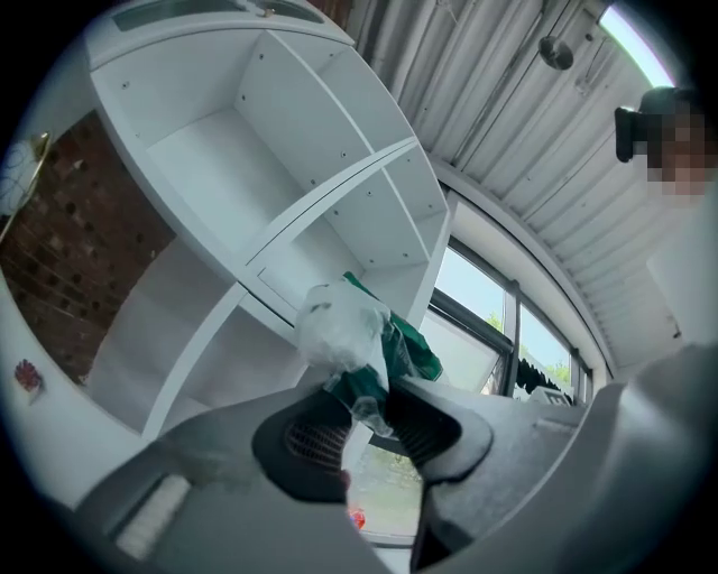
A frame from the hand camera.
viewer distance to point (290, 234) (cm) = 18
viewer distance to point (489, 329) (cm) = 95
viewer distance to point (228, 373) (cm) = 29
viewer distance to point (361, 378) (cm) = 9
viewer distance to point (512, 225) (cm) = 104
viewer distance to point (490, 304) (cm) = 122
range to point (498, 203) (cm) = 104
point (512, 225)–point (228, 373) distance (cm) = 179
